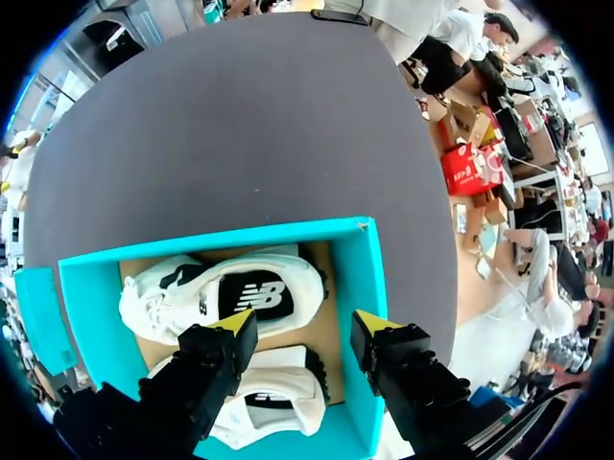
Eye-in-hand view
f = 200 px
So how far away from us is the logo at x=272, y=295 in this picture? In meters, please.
0.211

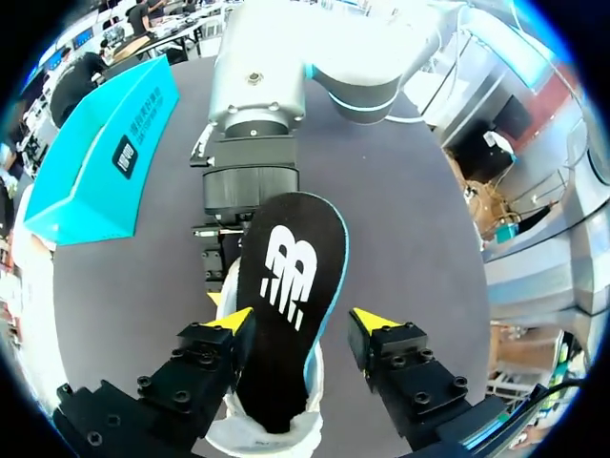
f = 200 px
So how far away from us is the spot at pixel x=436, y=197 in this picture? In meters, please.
0.328

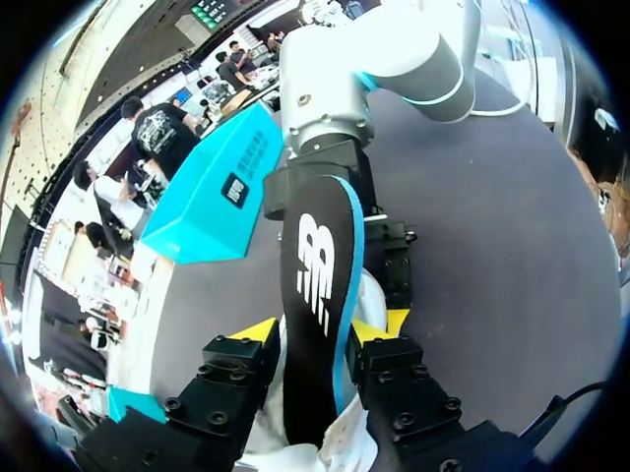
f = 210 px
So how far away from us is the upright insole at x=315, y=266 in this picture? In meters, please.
0.103

